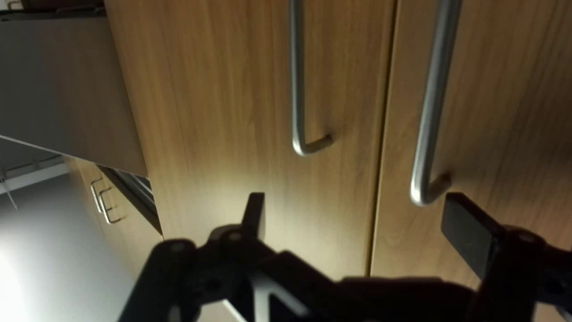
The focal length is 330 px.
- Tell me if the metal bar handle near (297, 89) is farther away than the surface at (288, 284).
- Yes
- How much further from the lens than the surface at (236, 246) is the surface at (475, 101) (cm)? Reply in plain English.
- Compared with the surface at (236, 246), the surface at (475, 101) is farther from the lens by 3.2 centimetres.
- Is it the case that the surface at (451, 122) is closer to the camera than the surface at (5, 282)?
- Yes
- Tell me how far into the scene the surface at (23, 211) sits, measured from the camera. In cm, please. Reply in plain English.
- The distance between the lens and the surface at (23, 211) is 196.8 centimetres.
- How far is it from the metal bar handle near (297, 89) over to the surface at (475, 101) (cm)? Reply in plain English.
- distance from the metal bar handle near (297, 89) to the surface at (475, 101) is roughly 8.3 centimetres
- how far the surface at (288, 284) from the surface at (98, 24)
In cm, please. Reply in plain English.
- The straight-line distance between the surface at (288, 284) and the surface at (98, 24) is 52.0 centimetres.
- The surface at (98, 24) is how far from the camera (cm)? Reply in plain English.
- Seen from the camera, the surface at (98, 24) lies at a depth of 46.9 centimetres.
